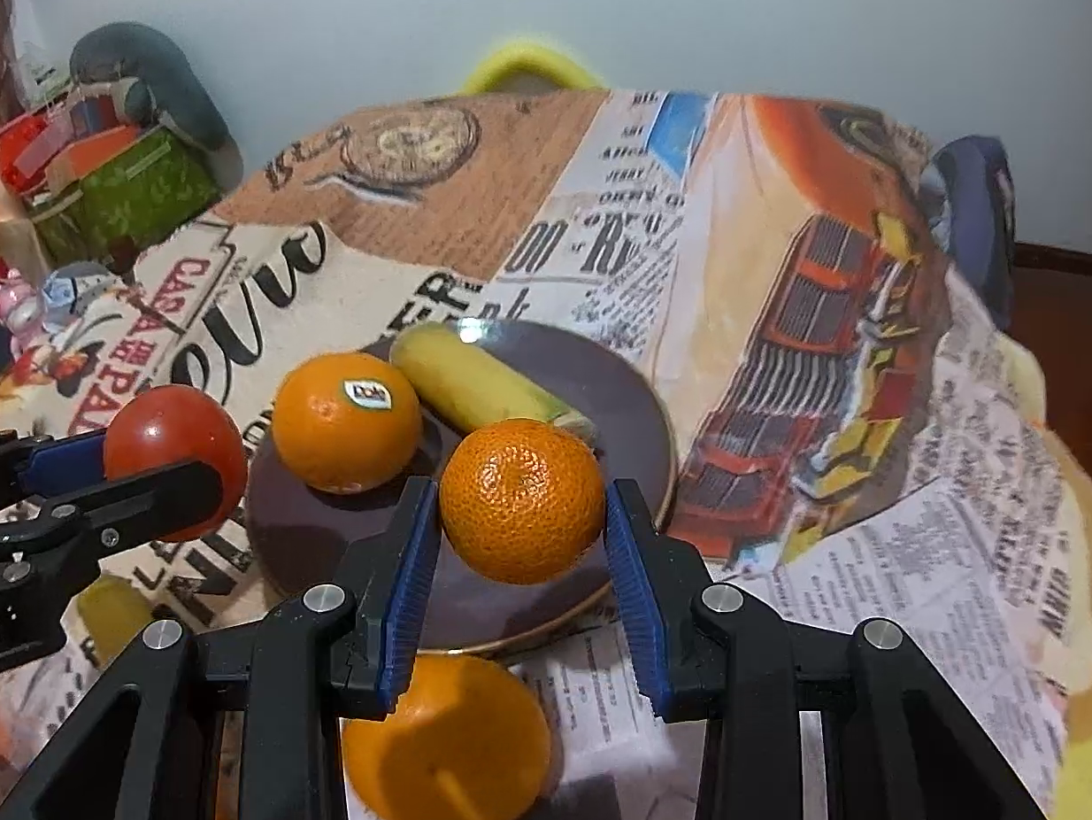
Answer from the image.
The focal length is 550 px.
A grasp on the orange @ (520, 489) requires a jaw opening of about 0.034 meters.
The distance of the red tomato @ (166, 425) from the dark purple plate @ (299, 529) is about 0.103 meters.
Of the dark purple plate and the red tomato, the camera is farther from the dark purple plate.
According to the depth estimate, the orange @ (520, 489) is 0.107 meters from the camera.
